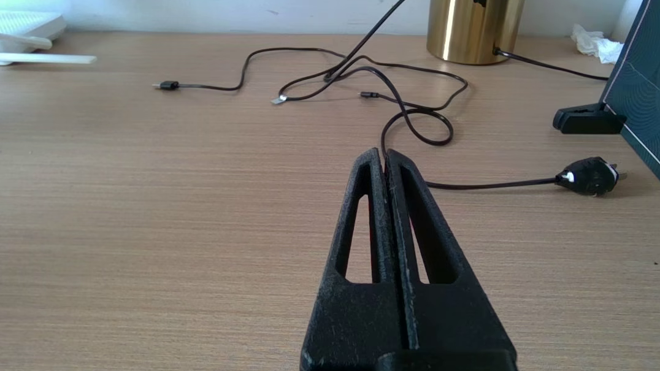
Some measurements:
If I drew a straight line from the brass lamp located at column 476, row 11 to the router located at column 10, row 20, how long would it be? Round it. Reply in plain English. About 69cm, straight-line.
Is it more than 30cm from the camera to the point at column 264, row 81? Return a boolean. True
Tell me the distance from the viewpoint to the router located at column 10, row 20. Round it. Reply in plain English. Roughly 62cm from the viewpoint.
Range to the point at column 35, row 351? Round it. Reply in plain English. The camera is 25cm from the point at column 35, row 351.
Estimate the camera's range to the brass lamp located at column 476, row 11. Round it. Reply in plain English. Close to 49cm.
